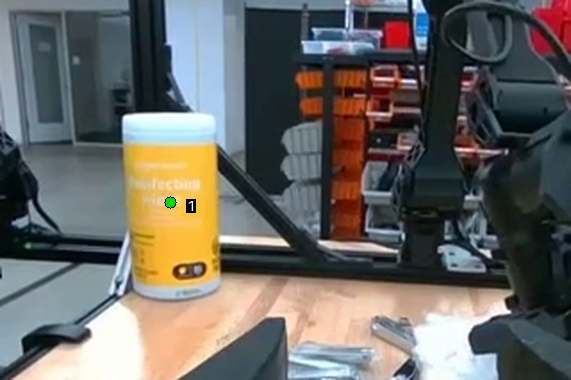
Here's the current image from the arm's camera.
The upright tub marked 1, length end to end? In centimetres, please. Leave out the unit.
21.6

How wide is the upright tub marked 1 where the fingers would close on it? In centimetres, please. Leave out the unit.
10.7

